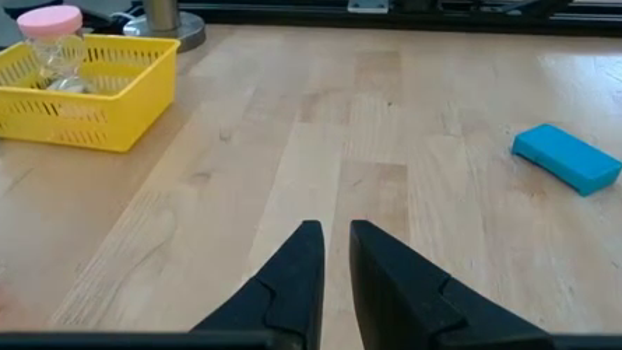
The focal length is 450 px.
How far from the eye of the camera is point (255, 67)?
0.48m

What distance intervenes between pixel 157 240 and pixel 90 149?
0.13 metres

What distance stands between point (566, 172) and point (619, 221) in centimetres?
4.3

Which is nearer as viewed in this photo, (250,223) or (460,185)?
(250,223)

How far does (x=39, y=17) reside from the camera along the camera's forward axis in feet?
1.04

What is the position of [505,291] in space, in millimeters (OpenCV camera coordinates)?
(104, 63, 250)

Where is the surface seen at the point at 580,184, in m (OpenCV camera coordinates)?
(0.180, 0.006, 0.309)

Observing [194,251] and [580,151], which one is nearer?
[194,251]

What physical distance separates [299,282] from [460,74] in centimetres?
42.9

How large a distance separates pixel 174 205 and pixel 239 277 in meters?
0.08

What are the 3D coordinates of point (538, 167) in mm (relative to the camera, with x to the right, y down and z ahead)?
(166, -6, 337)

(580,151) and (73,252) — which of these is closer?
(73,252)

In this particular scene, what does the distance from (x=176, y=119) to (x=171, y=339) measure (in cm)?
38.1

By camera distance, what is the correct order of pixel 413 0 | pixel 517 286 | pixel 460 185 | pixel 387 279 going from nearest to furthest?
pixel 387 279, pixel 517 286, pixel 460 185, pixel 413 0

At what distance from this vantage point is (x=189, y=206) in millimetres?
304

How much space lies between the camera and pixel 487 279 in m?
0.26

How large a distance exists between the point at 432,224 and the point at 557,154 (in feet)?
0.37

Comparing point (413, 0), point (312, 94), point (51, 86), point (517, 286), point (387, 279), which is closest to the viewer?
point (387, 279)

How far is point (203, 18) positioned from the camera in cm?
58.7

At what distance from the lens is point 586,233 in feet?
0.93

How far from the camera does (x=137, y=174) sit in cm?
33.3

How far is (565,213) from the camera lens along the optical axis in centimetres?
30.0

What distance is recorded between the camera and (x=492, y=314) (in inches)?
2.53
